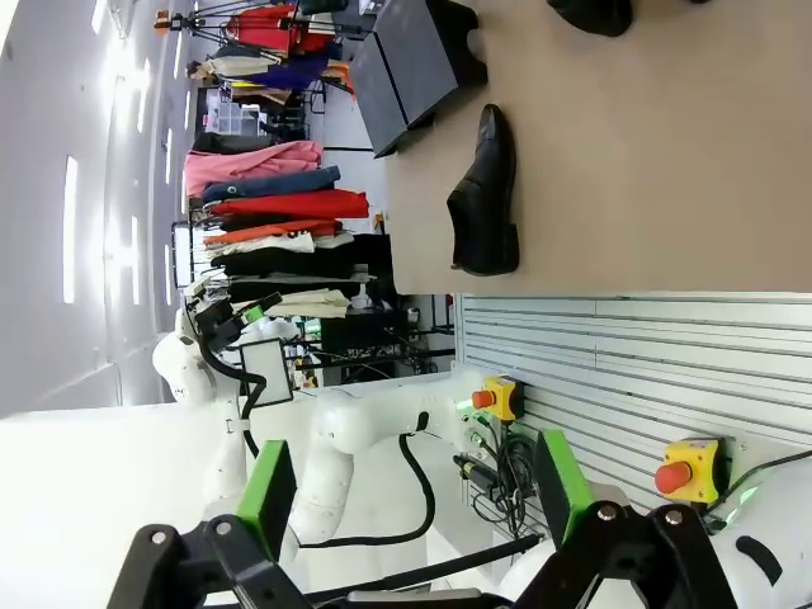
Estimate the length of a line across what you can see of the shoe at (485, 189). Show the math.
Physical span: about 9.4 cm
Edges: (452, 191), (512, 188)
Apparent span = sqrt((512 - 452)^2 + (191 - 188)^2) = 60 px
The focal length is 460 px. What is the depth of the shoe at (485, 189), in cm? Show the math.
Depth = focal length * physical span / apparent span = 460 * 9.4 / 60 = 72.1 cm
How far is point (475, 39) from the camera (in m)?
0.713
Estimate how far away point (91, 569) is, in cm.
112.3
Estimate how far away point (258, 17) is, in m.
3.375
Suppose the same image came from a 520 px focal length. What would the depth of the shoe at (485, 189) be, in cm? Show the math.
Depth = focal length * physical span / apparent span = 520 * 9.4 / 60 = 81.5 cm
